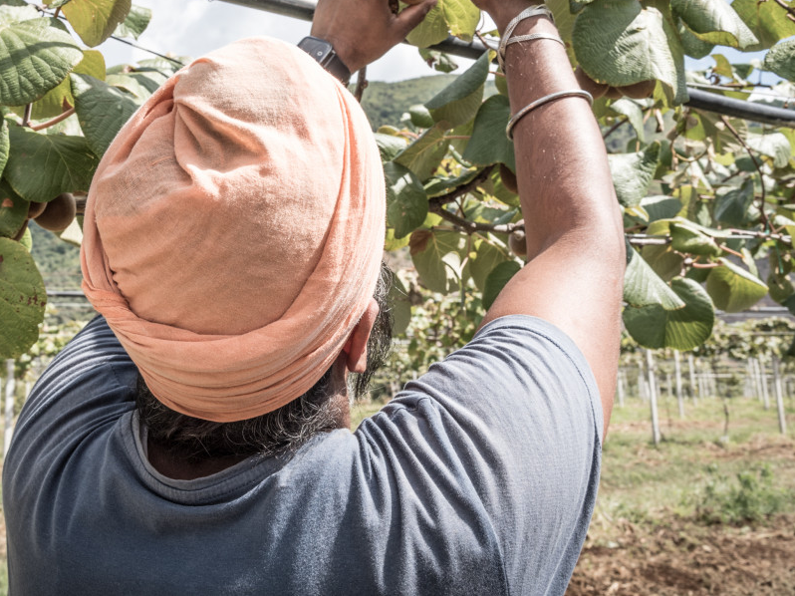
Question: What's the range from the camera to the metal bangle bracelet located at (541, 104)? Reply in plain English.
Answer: Approximately 769 mm.

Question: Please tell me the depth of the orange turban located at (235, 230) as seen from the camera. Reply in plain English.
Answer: Around 623 mm.

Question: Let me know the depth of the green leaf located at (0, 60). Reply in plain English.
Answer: It's roughly 837 mm from the lens.

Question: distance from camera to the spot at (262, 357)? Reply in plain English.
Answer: It's 635 mm away.

